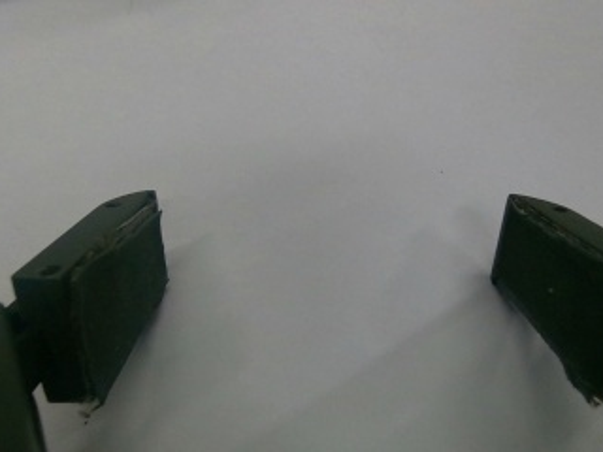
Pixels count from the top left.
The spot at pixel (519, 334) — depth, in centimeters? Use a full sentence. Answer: Along the camera's viewing axis, the spot at pixel (519, 334) is 9.7 centimeters out.
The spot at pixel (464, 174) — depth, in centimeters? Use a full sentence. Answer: Along the camera's viewing axis, the spot at pixel (464, 174) is 12.5 centimeters out.
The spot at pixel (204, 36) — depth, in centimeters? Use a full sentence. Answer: Along the camera's viewing axis, the spot at pixel (204, 36) is 16.1 centimeters out.
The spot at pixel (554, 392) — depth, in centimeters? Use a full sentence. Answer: Along the camera's viewing axis, the spot at pixel (554, 392) is 9.0 centimeters out.
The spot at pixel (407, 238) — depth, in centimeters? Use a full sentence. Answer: Along the camera's viewing axis, the spot at pixel (407, 238) is 11.2 centimeters out.
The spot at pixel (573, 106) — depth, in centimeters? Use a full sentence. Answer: Along the camera's viewing axis, the spot at pixel (573, 106) is 14.3 centimeters out.
